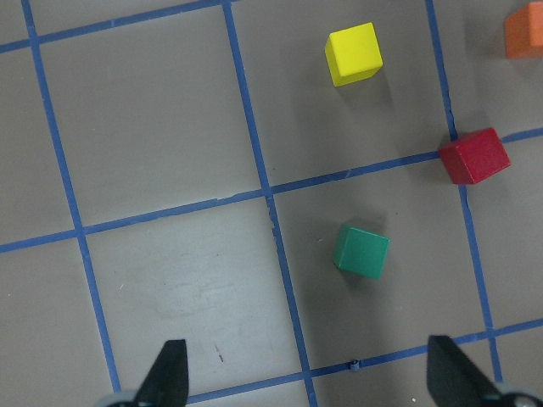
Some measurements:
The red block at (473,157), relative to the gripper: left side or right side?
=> right
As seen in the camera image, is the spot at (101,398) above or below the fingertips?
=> below
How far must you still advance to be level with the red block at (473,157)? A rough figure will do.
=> around 30 centimeters
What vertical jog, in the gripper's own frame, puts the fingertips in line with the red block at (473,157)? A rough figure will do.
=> up by 8 centimeters
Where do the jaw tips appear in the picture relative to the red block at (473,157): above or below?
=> below
